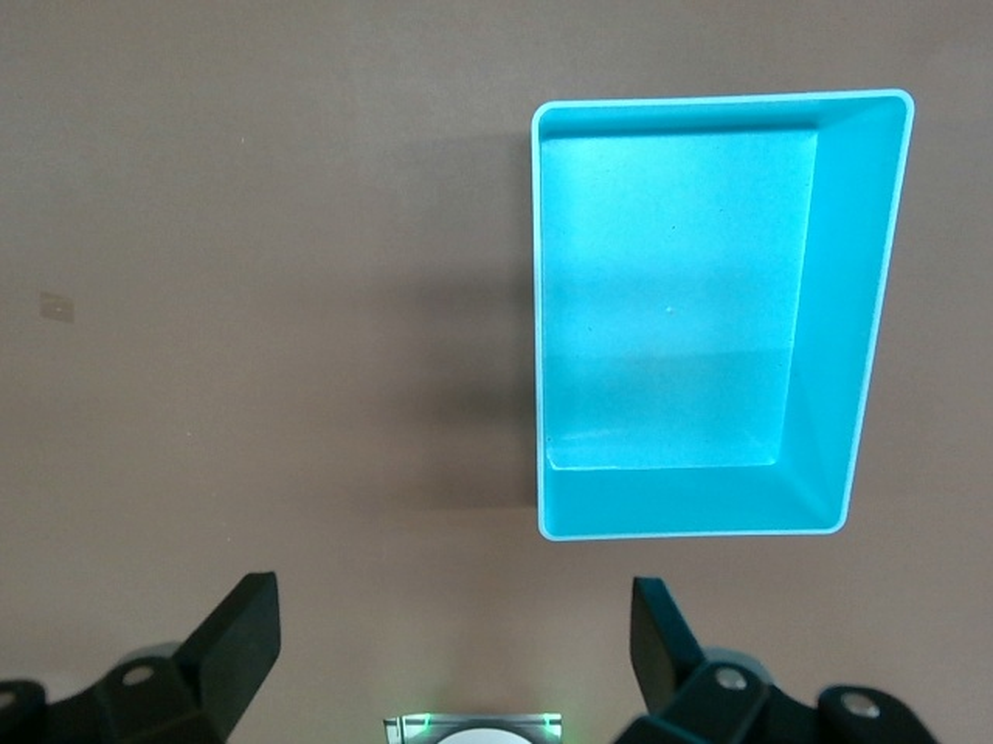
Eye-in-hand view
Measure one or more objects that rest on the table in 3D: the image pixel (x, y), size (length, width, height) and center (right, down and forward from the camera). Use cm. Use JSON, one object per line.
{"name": "blue plastic bin", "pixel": [711, 272], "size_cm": [32.5, 24.1, 9.4], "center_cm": [15.3, -3.7, 47.6]}

